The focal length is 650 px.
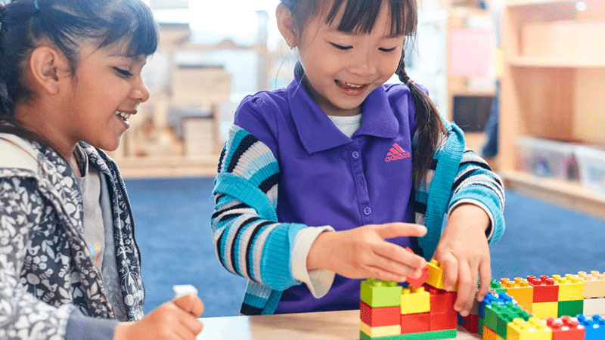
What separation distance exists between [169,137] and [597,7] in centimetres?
238

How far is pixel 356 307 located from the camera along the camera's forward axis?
0.89m

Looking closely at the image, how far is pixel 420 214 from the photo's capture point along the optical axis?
0.94 m

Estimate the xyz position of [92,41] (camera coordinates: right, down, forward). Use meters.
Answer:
(-0.24, -0.15, 0.76)

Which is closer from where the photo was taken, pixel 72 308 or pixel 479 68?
pixel 72 308

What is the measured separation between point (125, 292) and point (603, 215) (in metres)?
2.47

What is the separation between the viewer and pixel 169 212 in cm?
291

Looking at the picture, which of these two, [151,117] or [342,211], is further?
[151,117]

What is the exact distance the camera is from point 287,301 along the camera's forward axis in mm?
891

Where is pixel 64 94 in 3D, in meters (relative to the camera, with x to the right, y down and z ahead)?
(-0.28, -0.09, 0.76)

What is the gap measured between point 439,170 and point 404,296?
30 centimetres

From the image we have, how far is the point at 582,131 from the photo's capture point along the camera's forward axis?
3.28 meters

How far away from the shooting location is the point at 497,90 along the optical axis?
3695mm

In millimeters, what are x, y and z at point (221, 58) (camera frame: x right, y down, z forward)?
(-592, -812, 4758)

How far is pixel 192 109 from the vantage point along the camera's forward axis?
4285mm

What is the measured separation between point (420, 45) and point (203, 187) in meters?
1.54

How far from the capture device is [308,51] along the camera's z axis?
2.80ft

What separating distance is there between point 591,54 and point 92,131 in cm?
282

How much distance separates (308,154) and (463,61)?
291cm

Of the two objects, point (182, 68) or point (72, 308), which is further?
point (182, 68)

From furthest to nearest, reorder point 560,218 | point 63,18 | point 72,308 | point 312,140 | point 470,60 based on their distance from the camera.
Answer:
point 470,60 > point 560,218 > point 312,140 > point 63,18 > point 72,308

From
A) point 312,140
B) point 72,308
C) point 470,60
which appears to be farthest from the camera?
point 470,60

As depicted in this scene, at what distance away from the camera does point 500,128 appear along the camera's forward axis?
3.38m
